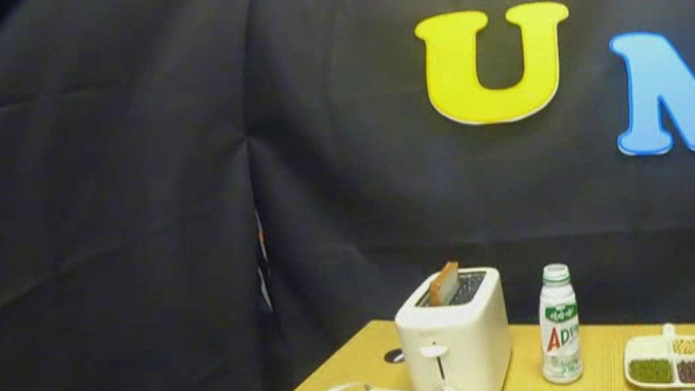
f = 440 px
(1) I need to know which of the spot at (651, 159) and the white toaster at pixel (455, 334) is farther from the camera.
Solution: The spot at (651, 159)
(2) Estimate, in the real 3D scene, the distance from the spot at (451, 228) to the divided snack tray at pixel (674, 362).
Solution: 21 inches
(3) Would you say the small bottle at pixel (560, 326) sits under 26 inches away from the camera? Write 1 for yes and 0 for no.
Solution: 1
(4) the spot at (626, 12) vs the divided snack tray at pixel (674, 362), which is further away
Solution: The spot at (626, 12)
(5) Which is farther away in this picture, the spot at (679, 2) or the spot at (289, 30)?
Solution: The spot at (289, 30)
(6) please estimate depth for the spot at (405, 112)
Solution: 36 inches
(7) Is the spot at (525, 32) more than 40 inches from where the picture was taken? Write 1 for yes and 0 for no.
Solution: 0
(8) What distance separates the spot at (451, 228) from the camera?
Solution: 35 inches
